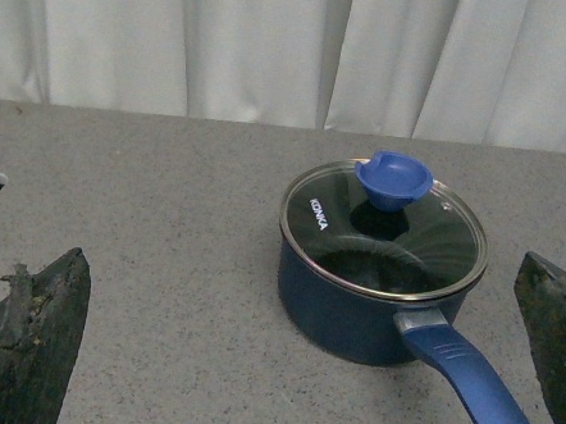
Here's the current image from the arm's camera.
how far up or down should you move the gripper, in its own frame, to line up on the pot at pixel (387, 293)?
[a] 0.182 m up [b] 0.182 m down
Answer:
b
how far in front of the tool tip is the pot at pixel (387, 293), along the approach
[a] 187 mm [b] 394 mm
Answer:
a
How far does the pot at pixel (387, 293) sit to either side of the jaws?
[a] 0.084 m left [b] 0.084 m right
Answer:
b
